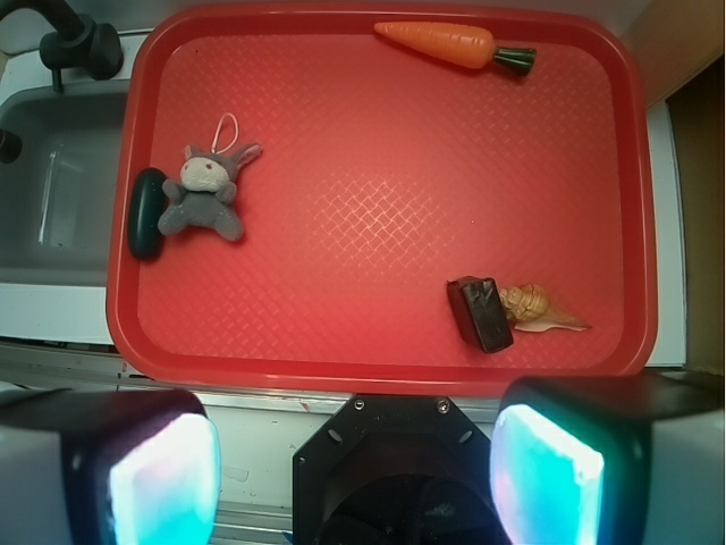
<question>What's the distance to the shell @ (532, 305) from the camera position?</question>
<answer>0.27 meters.</answer>
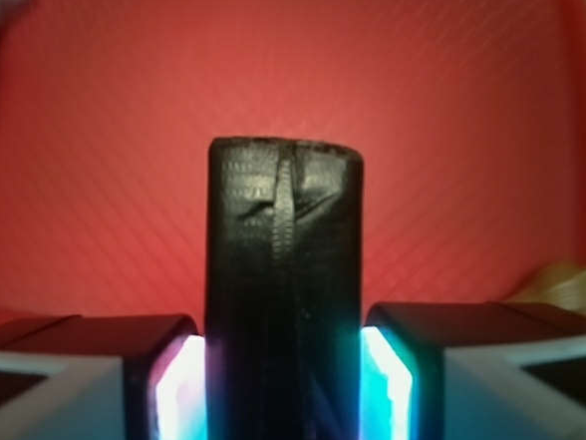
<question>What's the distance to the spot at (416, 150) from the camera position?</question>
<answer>0.18 meters.</answer>
